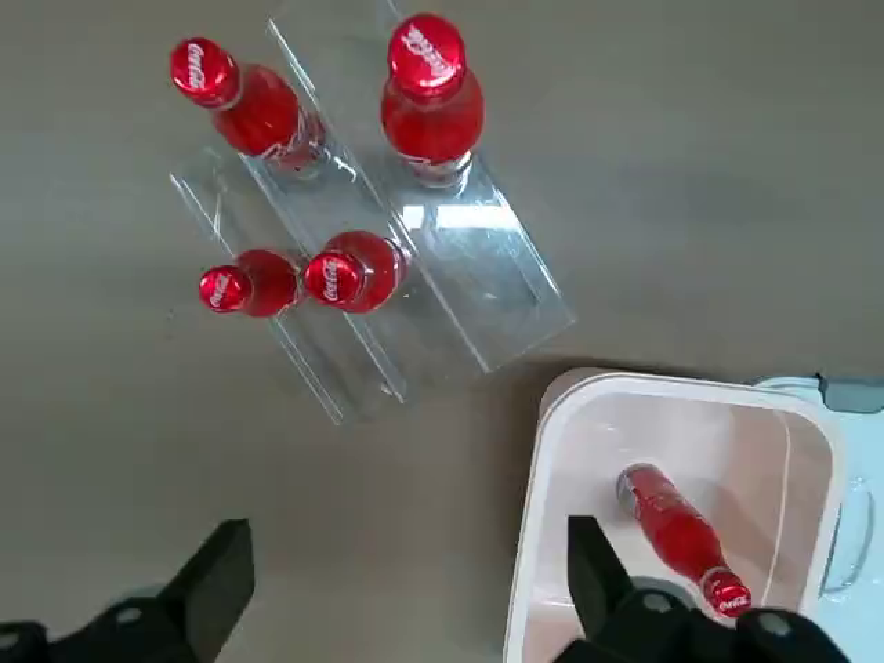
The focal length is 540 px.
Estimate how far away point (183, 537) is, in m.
0.576
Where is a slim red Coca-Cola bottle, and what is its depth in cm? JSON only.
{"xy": [256, 109], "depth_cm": 29.2}
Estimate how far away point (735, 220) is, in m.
0.509
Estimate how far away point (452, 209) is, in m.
0.509
